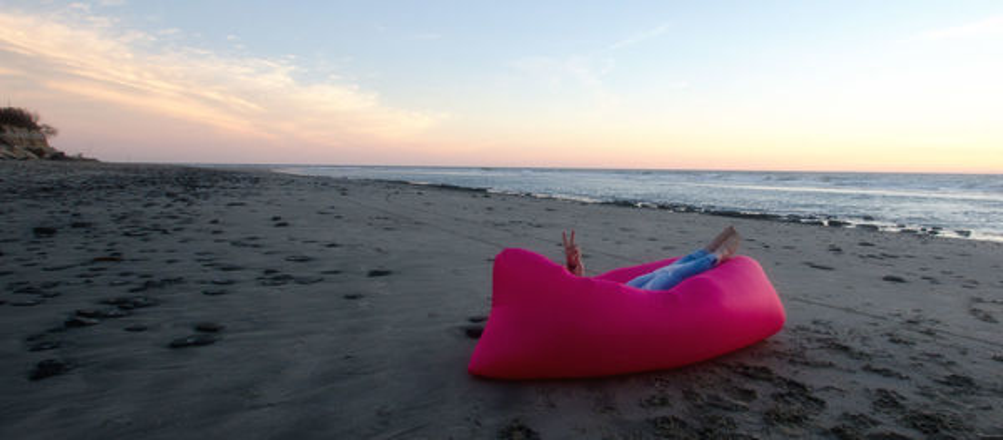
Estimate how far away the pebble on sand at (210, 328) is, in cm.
278.5
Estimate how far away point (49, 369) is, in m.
2.182
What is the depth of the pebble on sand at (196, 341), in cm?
258.8
